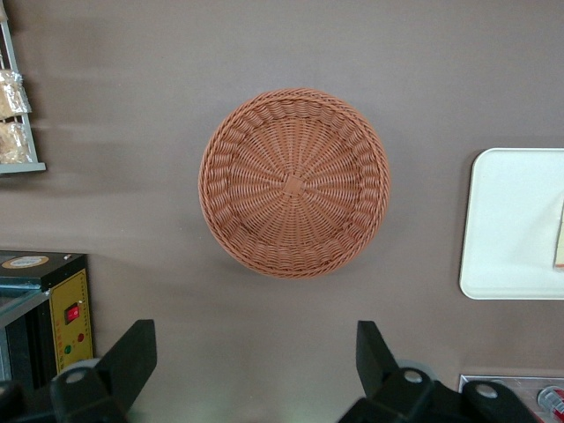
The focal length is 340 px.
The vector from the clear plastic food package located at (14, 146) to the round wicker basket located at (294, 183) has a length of forty-four centimetres.
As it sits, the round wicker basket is six centimetres tall.
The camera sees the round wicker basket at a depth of fifty-seven centimetres.
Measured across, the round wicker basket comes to twenty-nine centimetres.
